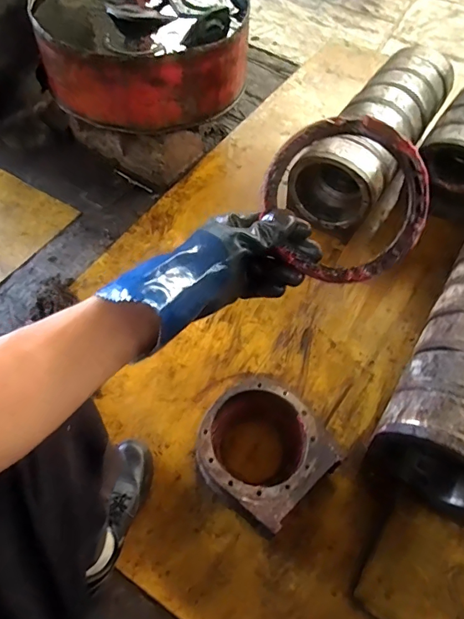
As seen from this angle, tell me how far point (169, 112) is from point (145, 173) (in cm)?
21.5

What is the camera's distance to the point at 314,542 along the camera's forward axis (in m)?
0.78

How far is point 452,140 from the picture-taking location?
107.7cm

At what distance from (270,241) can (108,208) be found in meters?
0.86

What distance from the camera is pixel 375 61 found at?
65.33 inches

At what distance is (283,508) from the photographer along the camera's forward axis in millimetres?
722

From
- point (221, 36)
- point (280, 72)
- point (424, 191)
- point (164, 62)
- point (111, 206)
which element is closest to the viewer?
point (424, 191)

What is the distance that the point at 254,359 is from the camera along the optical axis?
3.198 ft

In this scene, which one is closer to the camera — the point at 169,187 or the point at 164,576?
the point at 164,576

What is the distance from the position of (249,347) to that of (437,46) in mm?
1575

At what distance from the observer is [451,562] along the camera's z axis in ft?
2.56

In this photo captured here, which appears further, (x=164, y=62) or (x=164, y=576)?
(x=164, y=62)

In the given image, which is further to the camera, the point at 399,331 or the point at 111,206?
the point at 111,206

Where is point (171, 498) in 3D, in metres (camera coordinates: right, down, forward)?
(-0.114, 0.354, 0.803)

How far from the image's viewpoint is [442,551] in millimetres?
794

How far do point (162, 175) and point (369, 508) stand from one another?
3.074ft

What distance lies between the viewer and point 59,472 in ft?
1.36

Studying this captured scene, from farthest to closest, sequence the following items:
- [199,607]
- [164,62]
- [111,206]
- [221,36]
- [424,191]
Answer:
[111,206] → [221,36] → [164,62] → [199,607] → [424,191]

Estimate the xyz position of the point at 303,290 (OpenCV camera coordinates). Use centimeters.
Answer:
(18.0, -4.7, 109.0)

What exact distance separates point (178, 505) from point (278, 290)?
0.54 metres

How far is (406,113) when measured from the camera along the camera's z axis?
1127 millimetres

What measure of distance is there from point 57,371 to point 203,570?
1.885 ft

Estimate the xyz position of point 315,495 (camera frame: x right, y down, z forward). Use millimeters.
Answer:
(157, 352, 821)
